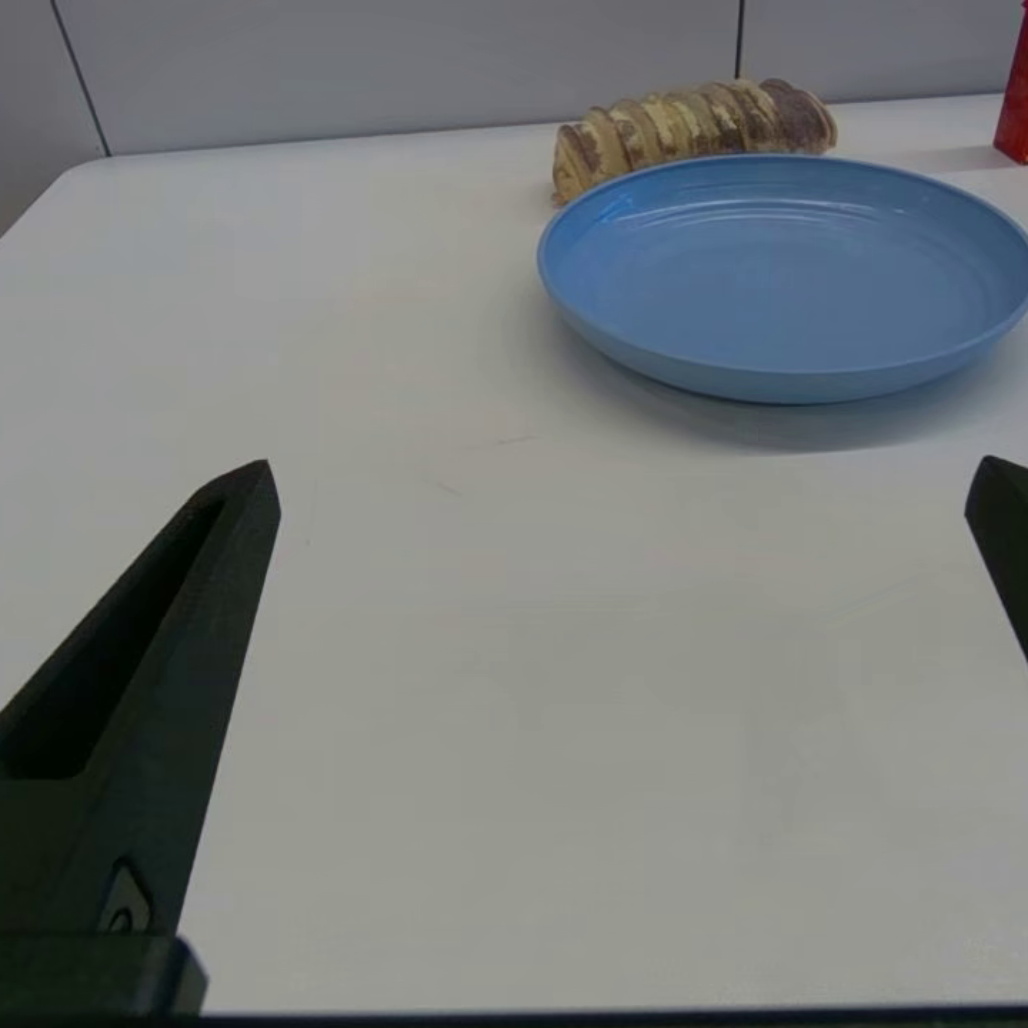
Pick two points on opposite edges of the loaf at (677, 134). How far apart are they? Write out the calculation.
Physical span ≈ 14.8 cm
Opposite edges: (555, 160), (825, 105)
Span in the image = √((825 − 555)² + (160 − 105)²) = 276 px
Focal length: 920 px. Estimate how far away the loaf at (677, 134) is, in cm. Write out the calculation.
Depth = focal length × physical span ÷ span in the image = 920 × 14.8 ÷ 276 = 49.3 cm
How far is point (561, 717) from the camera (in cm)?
23.7
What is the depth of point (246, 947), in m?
0.20
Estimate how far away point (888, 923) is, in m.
0.19
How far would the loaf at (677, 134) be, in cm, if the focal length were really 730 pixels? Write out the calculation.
Depth = focal length × physical span ÷ span in the image = 730 × 14.8 ÷ 276 = 39.1 cm
